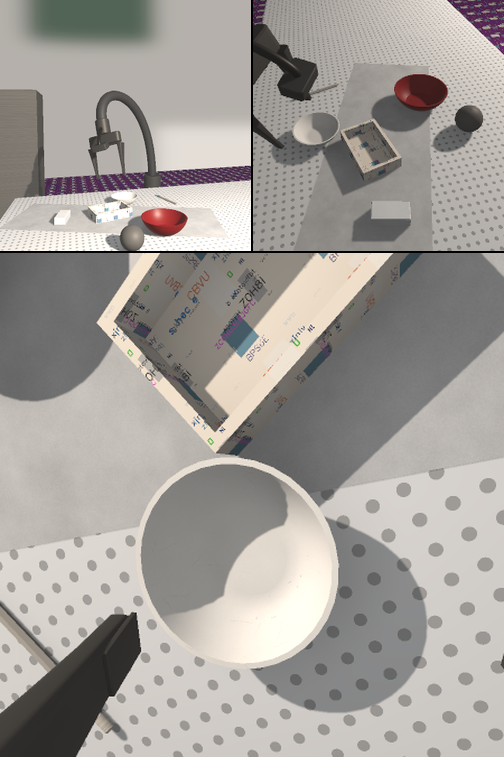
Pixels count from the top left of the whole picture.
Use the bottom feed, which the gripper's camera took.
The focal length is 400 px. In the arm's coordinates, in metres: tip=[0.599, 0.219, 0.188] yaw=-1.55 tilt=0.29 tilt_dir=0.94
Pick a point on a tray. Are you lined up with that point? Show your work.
Tray: at (245, 321)
Where the gripper would land: (352, 565)
Offset right in the picture: about -0.059 m
Offset up in the picture: about 0.117 m
Picture right, in the arm's axes = (cos(yaw), sin(yaw)) = (cos(-1.55), sin(-1.55)) = (0.021, -1.000)
Picture up, in the arm's axes = (-sin(yaw), cos(yaw)) = (1.000, 0.021)
Move = offset right * picture right + offset up * picture up = -0.059 * (0.021, -1.000) + 0.117 * (1.000, 0.021) = (0.116, 0.061) m
Target = tip + move = (0.599, 0.219) + (0.116, 0.061) = (0.715, 0.280) m
Length of the move = sqrt(0.116^2 + 0.061^2) = 0.131 m
Lined up (within 0.02 m)? 0.131 >= 0.02, so no
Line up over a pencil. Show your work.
Pencil: at (32, 646)
Where the gripper would land: (352, 565)
Offset right in the picture: about -0.206 m
Offset up in the picture: about -0.072 m
Picture right, in the arm's axes = (cos(yaw), sin(yaw)) = (cos(-1.55), sin(-1.55)) = (0.021, -1.000)
Picture up, in the arm's axes = (-sin(yaw), cos(yaw)) = (1.000, 0.021)
Move = offset right * picture right + offset up * picture up = -0.206 * (0.021, -1.000) + (-0.072) * (1.000, 0.021) = (-0.076, 0.204) m
Target = tip + move = (0.599, 0.219) + (-0.076, 0.204) = (0.523, 0.423) m
Length of the move = sqrt((-0.076)^2 + 0.204^2) = 0.218 m
Lined up to begin with (within 0.02 m)? 0.218 >= 0.02, so no
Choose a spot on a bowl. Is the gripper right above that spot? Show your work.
Bowl: at (236, 562)
Where the gripper would land: (352, 565)
Offset right in the picture: about -0.062 m
Offset up in the picture: about -0.004 m
Picture right, in the arm's axes = (cos(yaw), sin(yaw)) = (cos(-1.55), sin(-1.55)) = (0.021, -1.000)
Picture up, in the arm's axes = (-sin(yaw), cos(yaw)) = (1.000, 0.021)
Move = offset right * picture right + offset up * picture up = -0.062 * (0.021, -1.000) + (-0.004) * (1.000, 0.021) = (-0.005, 0.062) m
Target = tip + move = (0.599, 0.219) + (-0.005, 0.062) = (0.594, 0.281) m
Length of the move = sqrt((-0.005)^2 + 0.062^2) = 0.062 m
Lined up (within 0.02 m)? 0.062 >= 0.02, so no
